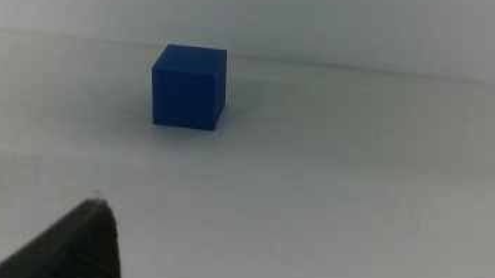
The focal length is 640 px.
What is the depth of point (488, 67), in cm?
64.4
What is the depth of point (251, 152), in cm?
49.4
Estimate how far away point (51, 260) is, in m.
0.093
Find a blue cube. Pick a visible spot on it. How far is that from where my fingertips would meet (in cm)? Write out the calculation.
Where the fingertips would meet: pixel (311, 254), depth ≈ 11.9 cm
Blue cube: pixel (190, 68), depth ≈ 50.1 cm
Forward = object depth - fingertip depth = 50.1 - 11.9 = 38.2 cm
Right of the fingertips ≈ -7.1 cm
Down from the fingertips ≈ -4.2 cm
Distance = √(forward² + right² + down²) = √(38.2² + (-7.1)² + (-4.2)²) = 39.1 cm
